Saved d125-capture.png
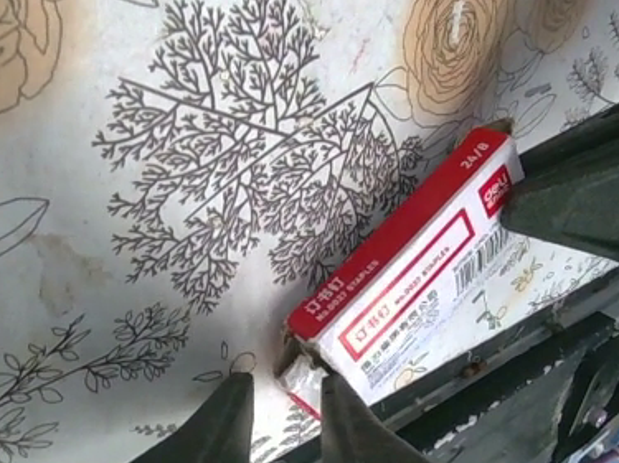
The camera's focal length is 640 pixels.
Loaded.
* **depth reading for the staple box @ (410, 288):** 14.9 centimeters.
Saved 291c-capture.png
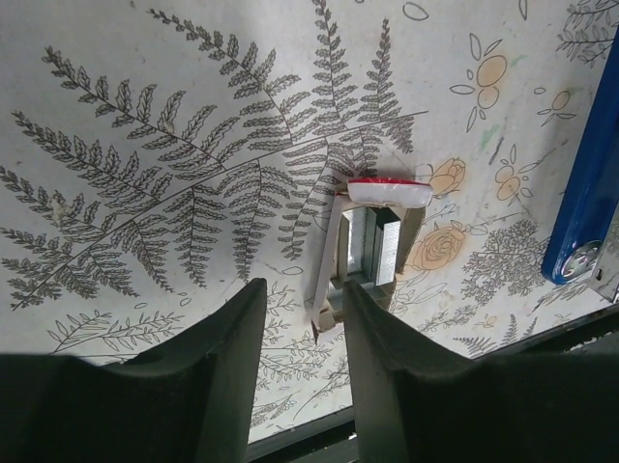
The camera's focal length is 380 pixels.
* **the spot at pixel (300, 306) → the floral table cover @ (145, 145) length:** 9.8 centimeters.
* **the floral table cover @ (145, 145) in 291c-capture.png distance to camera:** 11.5 centimeters.
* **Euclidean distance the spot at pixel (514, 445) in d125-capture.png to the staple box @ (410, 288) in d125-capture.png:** 18.8 centimeters.
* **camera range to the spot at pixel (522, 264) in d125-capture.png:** 22.5 centimeters.
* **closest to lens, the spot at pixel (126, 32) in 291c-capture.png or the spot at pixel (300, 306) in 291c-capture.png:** The spot at pixel (126, 32) in 291c-capture.png.
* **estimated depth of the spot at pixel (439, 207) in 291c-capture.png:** 17.0 centimeters.
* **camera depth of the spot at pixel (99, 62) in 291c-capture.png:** 10.0 centimeters.
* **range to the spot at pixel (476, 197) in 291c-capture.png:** 17.4 centimeters.
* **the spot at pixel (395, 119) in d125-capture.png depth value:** 14.8 centimeters.
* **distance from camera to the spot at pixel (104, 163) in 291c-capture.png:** 11.4 centimeters.
